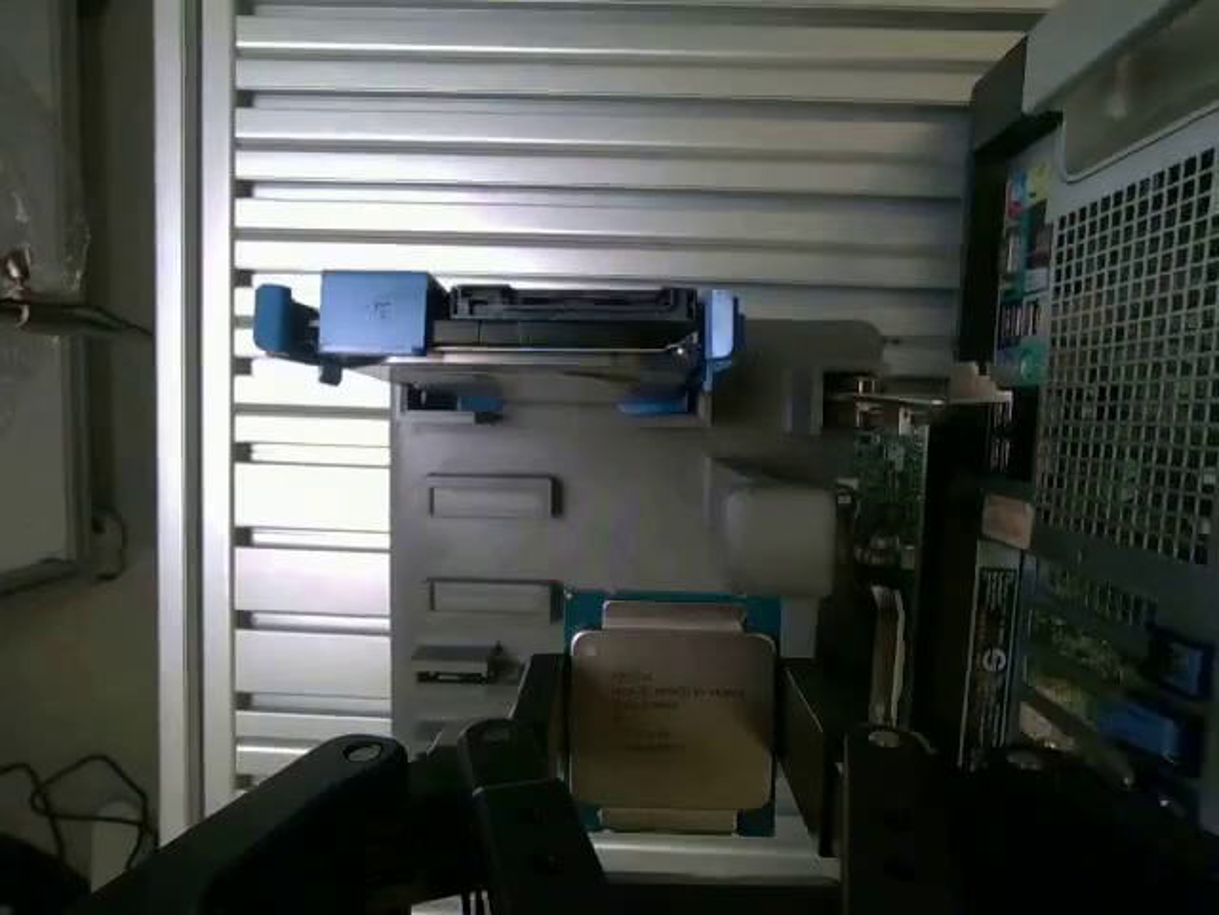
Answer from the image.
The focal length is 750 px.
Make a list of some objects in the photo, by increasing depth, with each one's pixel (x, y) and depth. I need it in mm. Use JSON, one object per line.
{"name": "blue black plastic bracket", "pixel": [364, 317], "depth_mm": 180}
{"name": "green circuit board", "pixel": [888, 466], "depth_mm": 275}

